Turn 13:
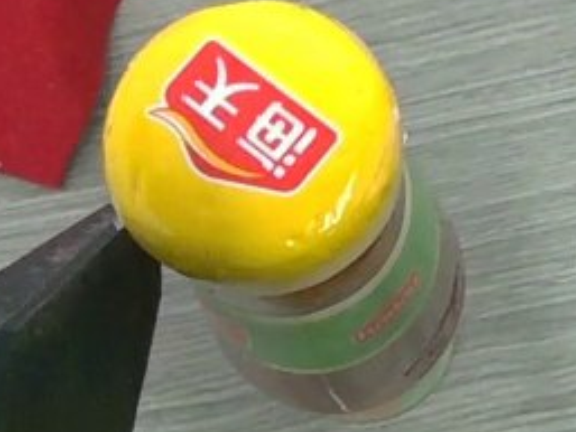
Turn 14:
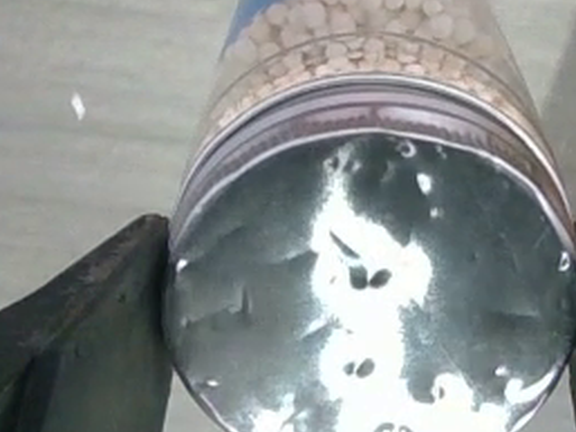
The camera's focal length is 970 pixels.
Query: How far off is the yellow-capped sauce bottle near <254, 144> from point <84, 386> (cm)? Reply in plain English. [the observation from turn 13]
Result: ~3.7 centimeters
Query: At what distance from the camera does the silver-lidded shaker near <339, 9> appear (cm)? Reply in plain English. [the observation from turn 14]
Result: It's roughly 14.6 centimeters from the lens.
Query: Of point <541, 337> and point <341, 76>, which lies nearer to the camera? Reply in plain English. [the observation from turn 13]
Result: Point <341, 76> sits closer.
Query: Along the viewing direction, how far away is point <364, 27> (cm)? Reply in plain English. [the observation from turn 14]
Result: The depth is 13.8 centimeters.
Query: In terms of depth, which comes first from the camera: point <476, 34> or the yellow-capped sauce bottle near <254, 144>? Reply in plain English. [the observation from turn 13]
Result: The yellow-capped sauce bottle near <254, 144> is closest.
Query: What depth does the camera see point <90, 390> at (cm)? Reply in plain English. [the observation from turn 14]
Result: Roughly 9.8 centimeters from the viewpoint.
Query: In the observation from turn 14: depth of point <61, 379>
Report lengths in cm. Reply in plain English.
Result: It's roughly 9.0 centimeters from the lens.
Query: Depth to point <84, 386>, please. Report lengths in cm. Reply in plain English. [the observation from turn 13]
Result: Roughly 11.8 centimeters.
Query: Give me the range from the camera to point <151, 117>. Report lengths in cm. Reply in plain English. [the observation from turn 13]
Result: The depth is 10.4 centimeters.
